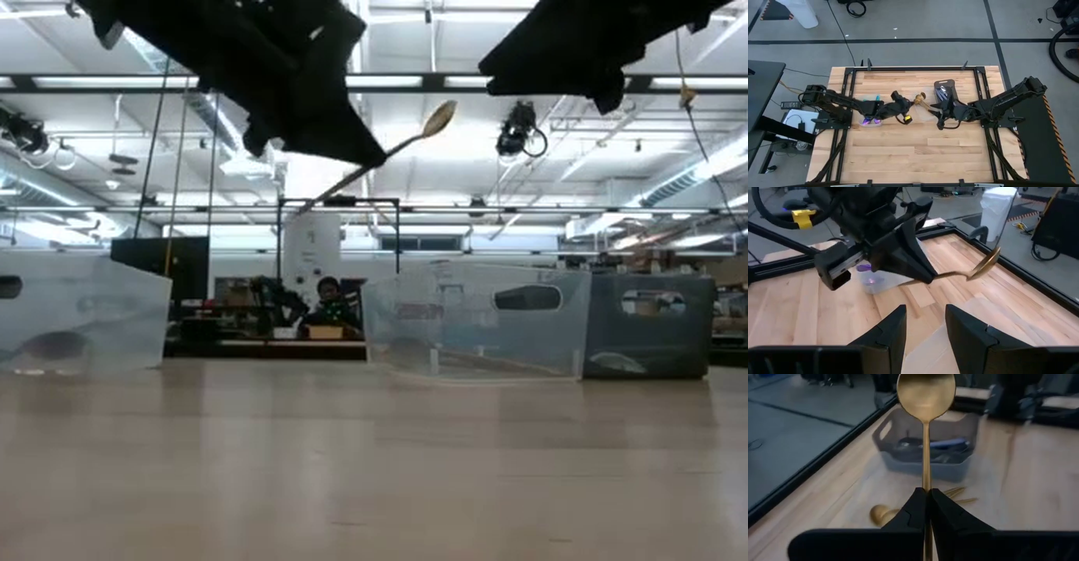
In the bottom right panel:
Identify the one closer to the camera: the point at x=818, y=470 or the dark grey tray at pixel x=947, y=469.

dark grey tray at pixel x=947, y=469

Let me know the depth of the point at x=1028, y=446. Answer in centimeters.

38.4

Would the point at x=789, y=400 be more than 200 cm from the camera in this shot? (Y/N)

Y

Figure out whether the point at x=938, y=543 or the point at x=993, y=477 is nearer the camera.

point at x=938, y=543

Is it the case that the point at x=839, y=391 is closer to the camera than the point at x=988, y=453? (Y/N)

N

